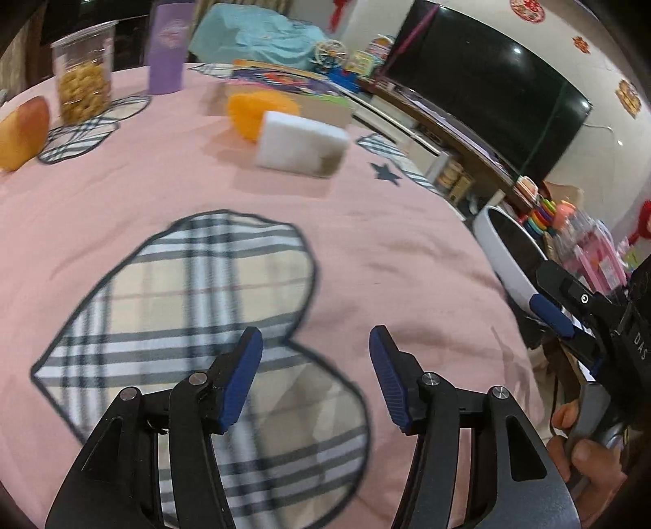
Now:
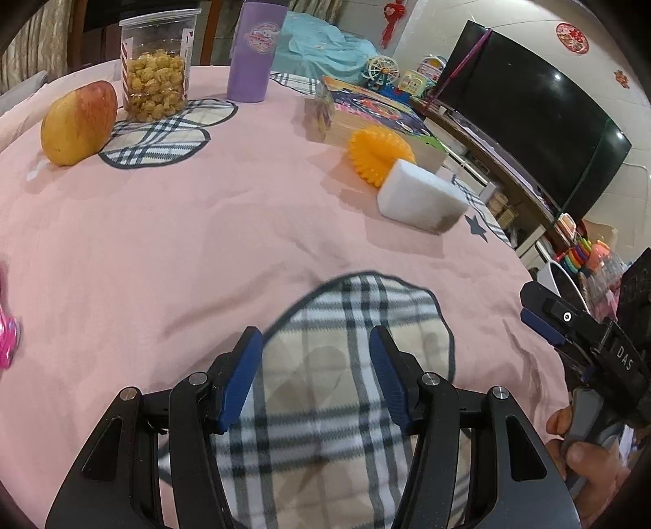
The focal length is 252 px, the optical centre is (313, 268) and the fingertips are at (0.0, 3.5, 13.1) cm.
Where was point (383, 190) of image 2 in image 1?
[258, 143]
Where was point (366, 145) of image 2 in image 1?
[241, 106]
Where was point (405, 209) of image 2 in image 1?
[279, 155]
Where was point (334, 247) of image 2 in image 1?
[193, 195]
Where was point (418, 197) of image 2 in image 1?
[288, 141]
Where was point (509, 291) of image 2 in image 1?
[422, 231]
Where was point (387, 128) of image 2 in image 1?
[278, 91]
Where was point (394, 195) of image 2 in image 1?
[265, 144]
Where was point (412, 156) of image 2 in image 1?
[295, 110]
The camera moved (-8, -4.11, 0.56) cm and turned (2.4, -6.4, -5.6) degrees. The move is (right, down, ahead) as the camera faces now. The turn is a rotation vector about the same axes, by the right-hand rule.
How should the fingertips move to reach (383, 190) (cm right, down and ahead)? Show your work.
Match in image 1: (258, 143)
Lens distortion: too large to triangulate
Depth ≈ 21.3 cm
Right of the camera ≈ 6.3 cm
Down from the camera ≈ -7.0 cm
From the fingertips = (right, down, depth) - fingertips = (6.3, -7.0, 21.3) - (0.0, 3.5, 13.1) = (6.3, -10.5, 8.2) cm
Would the fingertips close on that exact spot? no
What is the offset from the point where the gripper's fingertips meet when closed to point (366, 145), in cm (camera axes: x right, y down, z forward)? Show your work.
Match in image 1: (241, 106)
Lens distortion: too large to triangulate
Depth ≈ 20.9 cm
Right of the camera ≈ 4.9 cm
Down from the camera ≈ -11.3 cm
From the fingertips = (right, down, depth) - fingertips = (4.9, -11.3, 20.9) - (0.0, 3.5, 13.1) = (4.9, -14.8, 7.8) cm
Would the fingertips close on that exact spot? no
